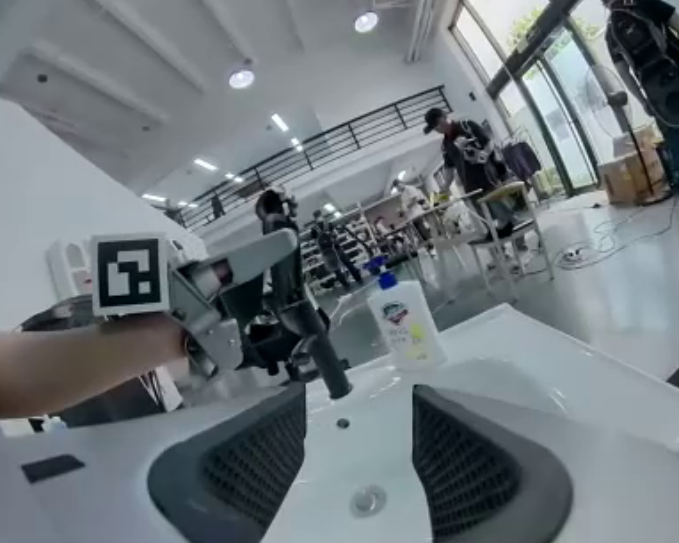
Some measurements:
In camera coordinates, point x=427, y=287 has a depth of 2.7 m.
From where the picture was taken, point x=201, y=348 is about 0.2 m away.
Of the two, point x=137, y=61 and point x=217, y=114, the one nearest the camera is point x=137, y=61.
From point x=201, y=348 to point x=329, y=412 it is 0.3 m.
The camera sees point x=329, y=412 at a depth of 0.4 m.
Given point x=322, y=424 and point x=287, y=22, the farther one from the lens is point x=287, y=22.
